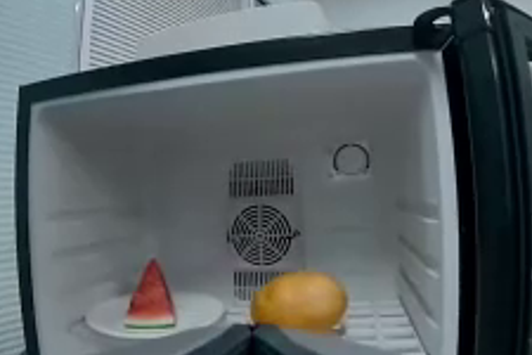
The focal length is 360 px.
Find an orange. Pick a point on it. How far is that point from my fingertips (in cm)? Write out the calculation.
Where the fingertips would meet: at (236, 321), depth: about 10.7 cm
Orange: at (301, 304), depth: about 29.4 cm
Forward = object depth - fingertip depth = 29.4 - 10.7 = 18.7 cm
Right of the fingertips: about 4.4 cm
Down from the fingertips: about 7.8 cm
Total distance = sqrt(forward^2 + right^2 + down^2) = sqrt(18.7^2 + 4.4^2 + 7.8^2) = 20.7 cm
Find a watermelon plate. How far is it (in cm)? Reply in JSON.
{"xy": [195, 315], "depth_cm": 39.0}
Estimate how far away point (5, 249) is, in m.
0.770
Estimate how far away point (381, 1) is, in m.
2.645
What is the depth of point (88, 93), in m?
0.313
